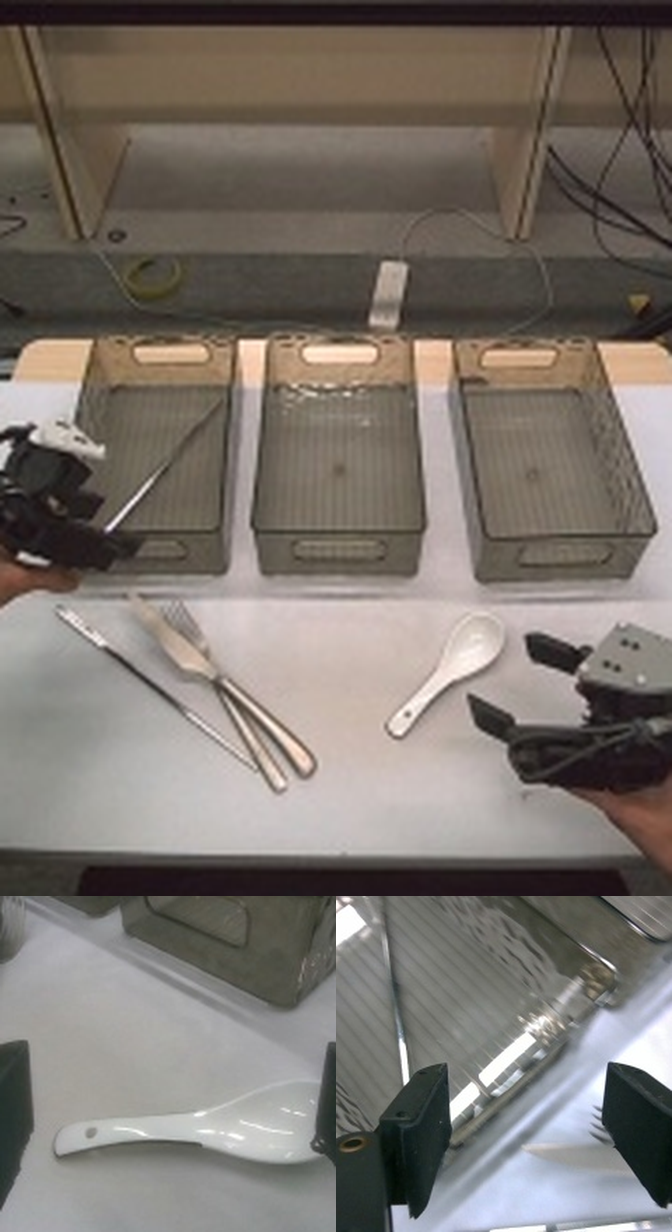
The distance between the lens and the white ceramic spoon at (203, 1128) is 21.4cm.
Along the camera's viewing axis, the spot at (122, 979) is 29.8cm out.
The spot at (72, 991) sits deeper in the scene than the spot at (119, 1143), by 8.6cm.
A string stretched from the white ceramic spoon at (203, 1128) to the spot at (324, 989) would measure 13.6cm.
Relative to the camera, the spot at (273, 1193) sits at a depth of 19.5cm.
For the spot at (324, 989) versus the spot at (72, 924), the deeper object is the spot at (72, 924).
The distance from the camera to the spot at (180, 953) is 30.4cm.
